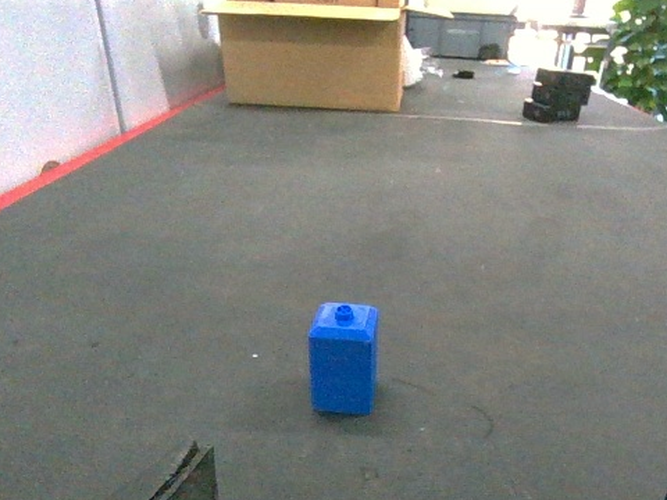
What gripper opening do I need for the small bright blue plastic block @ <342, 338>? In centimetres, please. 4.7 cm.
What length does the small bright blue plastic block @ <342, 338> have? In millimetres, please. 82 mm.
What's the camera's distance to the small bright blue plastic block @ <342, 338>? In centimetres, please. 39.1 cm.
